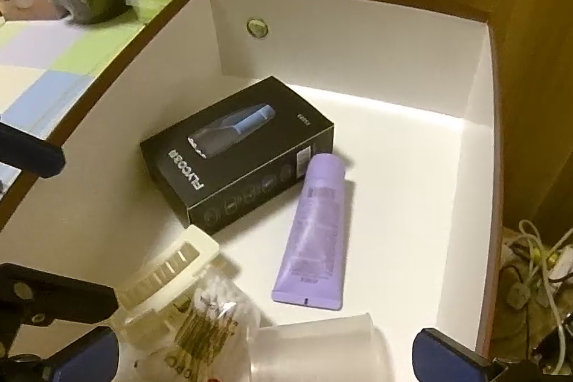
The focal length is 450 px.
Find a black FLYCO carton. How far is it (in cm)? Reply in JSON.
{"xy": [237, 149], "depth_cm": 32.1}
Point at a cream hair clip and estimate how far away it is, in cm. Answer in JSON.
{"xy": [166, 270], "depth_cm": 29.4}
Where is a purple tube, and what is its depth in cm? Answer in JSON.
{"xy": [319, 240], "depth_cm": 30.7}
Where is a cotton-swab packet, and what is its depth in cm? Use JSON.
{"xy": [206, 324], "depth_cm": 25.6}
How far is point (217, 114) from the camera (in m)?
0.34
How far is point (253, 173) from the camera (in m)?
0.31
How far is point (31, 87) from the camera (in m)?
0.48
